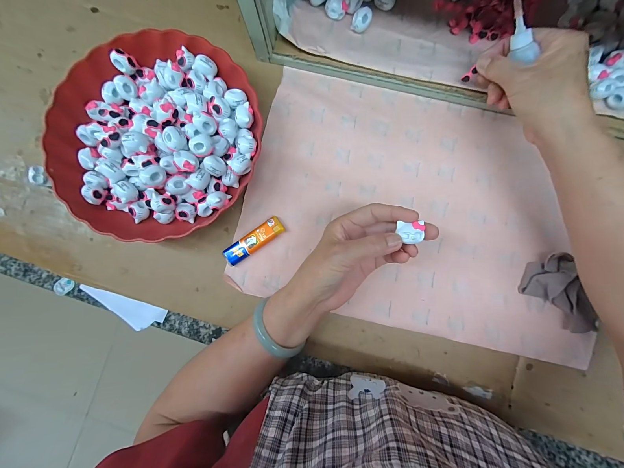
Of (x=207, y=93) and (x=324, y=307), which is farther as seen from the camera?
(x=207, y=93)

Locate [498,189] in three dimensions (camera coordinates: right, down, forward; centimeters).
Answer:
(23.1, -5.5, 32.4)

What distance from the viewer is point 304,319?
26.7 cm

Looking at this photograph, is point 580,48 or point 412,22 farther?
point 412,22

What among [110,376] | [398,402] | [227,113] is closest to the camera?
[398,402]

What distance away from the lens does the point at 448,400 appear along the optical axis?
235mm

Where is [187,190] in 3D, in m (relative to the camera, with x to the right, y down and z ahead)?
(-0.145, -0.051, 0.305)

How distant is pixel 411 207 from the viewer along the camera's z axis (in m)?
0.325

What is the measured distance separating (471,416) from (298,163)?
12.06 inches

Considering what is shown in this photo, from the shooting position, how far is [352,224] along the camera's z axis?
265 mm

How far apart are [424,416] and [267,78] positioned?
0.412 metres

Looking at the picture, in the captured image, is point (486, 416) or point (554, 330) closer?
point (486, 416)

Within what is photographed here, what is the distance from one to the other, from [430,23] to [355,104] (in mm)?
134

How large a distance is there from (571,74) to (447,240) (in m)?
0.184

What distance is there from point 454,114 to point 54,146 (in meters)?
0.483

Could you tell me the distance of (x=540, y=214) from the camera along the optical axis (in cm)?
31.7

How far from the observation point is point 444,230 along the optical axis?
12.72 inches

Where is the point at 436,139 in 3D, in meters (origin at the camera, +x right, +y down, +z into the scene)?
(0.158, -0.120, 0.334)

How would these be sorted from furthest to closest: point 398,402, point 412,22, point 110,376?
point 110,376 → point 412,22 → point 398,402

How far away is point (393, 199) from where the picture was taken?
327 mm

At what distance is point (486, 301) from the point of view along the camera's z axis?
1.032 feet

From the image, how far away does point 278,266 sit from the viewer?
12.75 inches

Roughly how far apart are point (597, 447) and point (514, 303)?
176 mm
